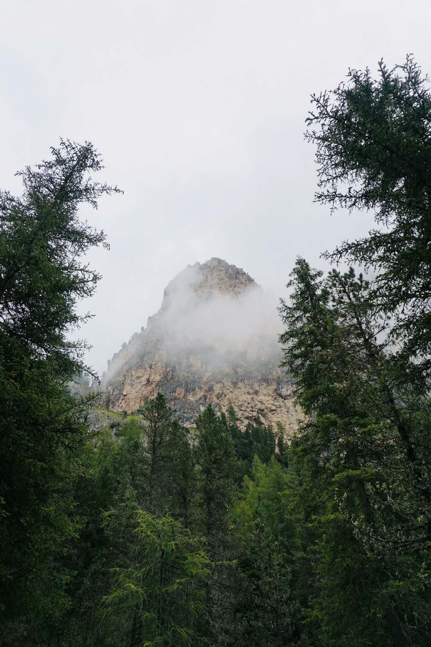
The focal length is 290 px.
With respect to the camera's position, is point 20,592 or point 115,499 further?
point 115,499

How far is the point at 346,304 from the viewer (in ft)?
25.3

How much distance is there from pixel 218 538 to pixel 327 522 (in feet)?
27.7

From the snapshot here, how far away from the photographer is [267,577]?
13.8 meters

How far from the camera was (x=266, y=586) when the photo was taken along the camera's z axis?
13.5 metres

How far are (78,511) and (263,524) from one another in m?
11.4

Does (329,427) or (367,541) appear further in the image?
(329,427)

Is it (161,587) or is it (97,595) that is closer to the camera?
(161,587)

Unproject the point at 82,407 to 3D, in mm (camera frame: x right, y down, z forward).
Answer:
(-3030, 1927, 6690)

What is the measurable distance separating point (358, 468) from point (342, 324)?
4.48 meters

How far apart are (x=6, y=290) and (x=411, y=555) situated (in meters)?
12.5

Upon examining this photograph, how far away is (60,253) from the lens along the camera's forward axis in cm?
881

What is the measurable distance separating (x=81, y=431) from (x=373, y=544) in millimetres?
6110

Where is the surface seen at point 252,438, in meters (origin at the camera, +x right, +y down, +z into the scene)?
(8.84, 27.86, 70.96)

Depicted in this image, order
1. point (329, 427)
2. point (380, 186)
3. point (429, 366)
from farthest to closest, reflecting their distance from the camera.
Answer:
point (329, 427)
point (380, 186)
point (429, 366)

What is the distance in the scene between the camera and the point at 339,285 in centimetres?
967

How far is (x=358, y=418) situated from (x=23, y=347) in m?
9.44

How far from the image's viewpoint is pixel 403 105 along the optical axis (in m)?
6.12

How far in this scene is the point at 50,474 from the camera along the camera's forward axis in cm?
626

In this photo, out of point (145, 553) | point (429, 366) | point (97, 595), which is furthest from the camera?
point (97, 595)

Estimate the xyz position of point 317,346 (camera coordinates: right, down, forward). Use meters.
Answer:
(4.15, 0.95, 11.95)

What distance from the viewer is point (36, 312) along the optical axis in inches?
280

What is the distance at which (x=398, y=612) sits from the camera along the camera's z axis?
9068 millimetres
